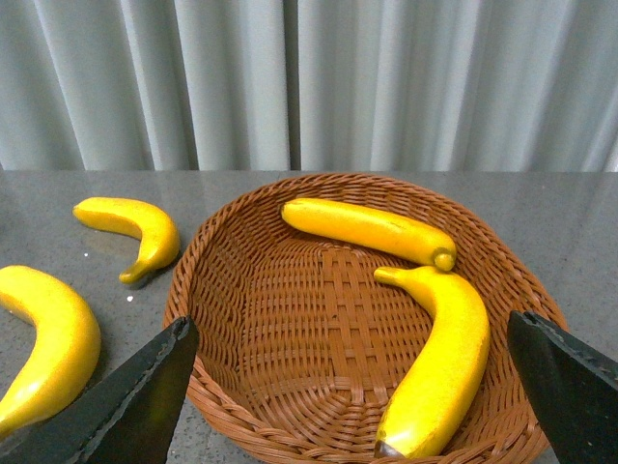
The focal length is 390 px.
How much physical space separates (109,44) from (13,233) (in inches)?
12.51

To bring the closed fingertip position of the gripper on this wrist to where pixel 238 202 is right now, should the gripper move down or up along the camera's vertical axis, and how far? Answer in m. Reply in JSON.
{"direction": "up", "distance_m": 0.056}

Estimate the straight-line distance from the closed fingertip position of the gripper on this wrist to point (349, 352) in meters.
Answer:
0.201

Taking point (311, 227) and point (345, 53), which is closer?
point (311, 227)

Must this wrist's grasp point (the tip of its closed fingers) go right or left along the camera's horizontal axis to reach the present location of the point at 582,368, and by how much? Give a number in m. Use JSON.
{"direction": "right", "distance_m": 0.047}

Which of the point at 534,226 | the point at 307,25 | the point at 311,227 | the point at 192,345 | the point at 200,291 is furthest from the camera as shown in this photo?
the point at 307,25

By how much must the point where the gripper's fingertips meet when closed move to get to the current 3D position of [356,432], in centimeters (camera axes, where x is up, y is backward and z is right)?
(-9.8, -13.5, 2.1)

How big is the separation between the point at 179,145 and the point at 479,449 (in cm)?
62.7

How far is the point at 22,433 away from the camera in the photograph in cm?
22.5

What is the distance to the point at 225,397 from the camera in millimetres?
188

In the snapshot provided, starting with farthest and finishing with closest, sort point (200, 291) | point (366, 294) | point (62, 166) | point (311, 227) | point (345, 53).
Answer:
1. point (62, 166)
2. point (345, 53)
3. point (311, 227)
4. point (366, 294)
5. point (200, 291)

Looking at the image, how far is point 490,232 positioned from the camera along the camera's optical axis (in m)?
0.333

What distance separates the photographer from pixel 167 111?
0.622 metres

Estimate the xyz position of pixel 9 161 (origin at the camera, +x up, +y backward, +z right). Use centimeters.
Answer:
(12.7, -64.8, -51.1)

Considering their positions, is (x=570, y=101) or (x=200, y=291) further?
(x=570, y=101)

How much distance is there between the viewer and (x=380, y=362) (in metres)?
0.281

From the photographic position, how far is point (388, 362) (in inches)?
11.09

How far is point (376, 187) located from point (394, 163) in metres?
0.263

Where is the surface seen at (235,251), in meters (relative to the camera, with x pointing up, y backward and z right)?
(-0.014, -0.365, -0.070)

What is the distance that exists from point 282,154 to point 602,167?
55.1cm

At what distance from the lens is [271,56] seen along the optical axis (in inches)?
22.19

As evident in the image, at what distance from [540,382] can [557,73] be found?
652 mm

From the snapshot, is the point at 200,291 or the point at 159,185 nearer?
the point at 200,291

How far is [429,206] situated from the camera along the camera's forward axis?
39.2 cm

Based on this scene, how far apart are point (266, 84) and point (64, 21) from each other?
29.2 centimetres

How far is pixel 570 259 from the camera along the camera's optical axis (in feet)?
1.359

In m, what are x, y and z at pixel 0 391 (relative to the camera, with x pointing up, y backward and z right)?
(-0.109, -0.268, -0.217)
